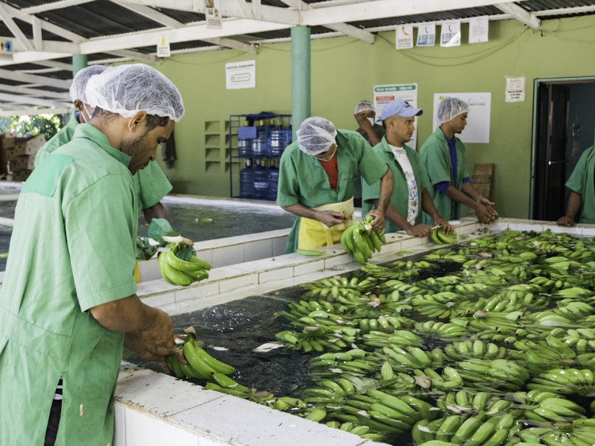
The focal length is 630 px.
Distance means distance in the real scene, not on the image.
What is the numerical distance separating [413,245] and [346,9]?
4.80 m

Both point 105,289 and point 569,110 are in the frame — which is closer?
point 105,289

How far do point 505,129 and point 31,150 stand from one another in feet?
39.1

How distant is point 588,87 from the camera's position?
11.6 m

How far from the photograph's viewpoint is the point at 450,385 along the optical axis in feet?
8.00

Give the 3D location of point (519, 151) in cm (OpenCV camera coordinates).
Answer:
(347, -112, 987)

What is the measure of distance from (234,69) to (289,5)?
14.2ft

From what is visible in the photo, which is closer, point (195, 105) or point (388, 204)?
point (388, 204)

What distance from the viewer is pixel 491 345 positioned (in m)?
2.88

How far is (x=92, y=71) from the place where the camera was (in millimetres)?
3822

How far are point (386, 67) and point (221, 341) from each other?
894cm

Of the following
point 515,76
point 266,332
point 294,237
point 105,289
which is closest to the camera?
point 105,289

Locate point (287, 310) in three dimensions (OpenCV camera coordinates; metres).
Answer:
(-0.06, 0.48, 3.49)

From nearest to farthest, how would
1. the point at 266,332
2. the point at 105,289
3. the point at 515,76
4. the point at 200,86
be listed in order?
1. the point at 105,289
2. the point at 266,332
3. the point at 515,76
4. the point at 200,86

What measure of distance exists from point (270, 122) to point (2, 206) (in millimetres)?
5119

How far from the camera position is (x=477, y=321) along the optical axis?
3255 mm

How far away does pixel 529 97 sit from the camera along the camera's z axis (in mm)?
9637

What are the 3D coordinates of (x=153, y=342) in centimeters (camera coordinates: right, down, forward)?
(-51, 43, 226)

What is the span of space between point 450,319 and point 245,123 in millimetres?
10476

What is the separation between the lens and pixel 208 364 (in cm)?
254

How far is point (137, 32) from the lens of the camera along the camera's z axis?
11.8 metres

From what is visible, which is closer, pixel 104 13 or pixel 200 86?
pixel 104 13

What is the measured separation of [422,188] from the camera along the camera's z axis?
244 inches
